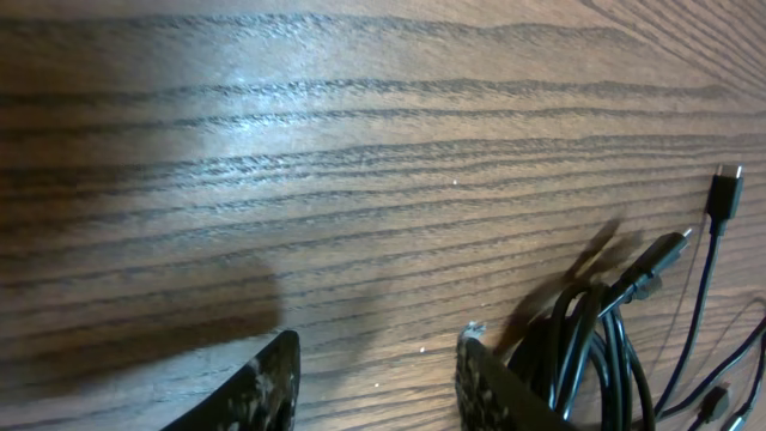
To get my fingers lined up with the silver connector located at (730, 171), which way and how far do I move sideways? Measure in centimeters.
About 20.2 cm right.
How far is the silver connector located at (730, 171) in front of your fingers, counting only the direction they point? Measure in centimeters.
Roughly 14.3 cm.
